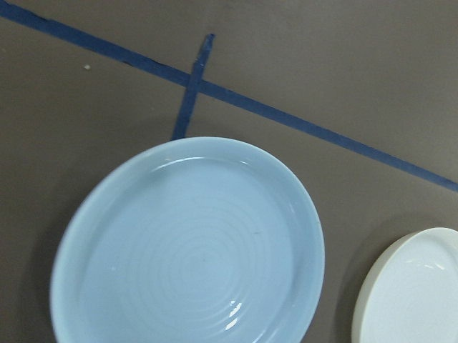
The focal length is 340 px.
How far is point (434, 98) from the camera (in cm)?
34.1
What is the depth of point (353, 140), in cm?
29.9
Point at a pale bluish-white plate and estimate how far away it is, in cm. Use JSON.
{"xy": [195, 246], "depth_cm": 23.1}
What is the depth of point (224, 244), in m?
0.239
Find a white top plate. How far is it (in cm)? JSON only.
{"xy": [408, 299], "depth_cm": 32.7}
